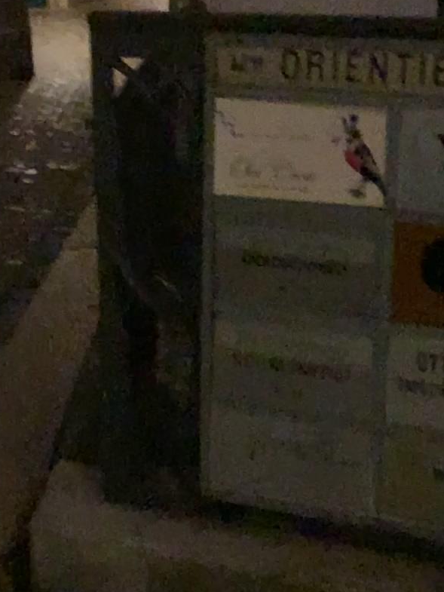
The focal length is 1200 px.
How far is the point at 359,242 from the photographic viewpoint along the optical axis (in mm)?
2144

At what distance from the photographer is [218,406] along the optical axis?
234 cm

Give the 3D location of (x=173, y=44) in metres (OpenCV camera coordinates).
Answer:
(-0.09, -0.47, 2.21)

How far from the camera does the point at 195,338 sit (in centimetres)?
240

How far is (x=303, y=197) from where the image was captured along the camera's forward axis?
7.08 ft

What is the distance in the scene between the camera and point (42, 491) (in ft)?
8.83

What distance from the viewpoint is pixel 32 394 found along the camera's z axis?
3664 mm

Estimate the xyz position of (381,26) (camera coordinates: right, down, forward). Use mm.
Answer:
(271, -456, 2034)

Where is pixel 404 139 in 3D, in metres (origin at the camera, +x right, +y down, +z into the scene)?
(0.31, -0.27, 2.06)

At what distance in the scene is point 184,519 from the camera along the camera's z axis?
2449mm

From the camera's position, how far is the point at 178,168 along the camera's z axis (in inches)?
117

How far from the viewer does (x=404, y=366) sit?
218 centimetres
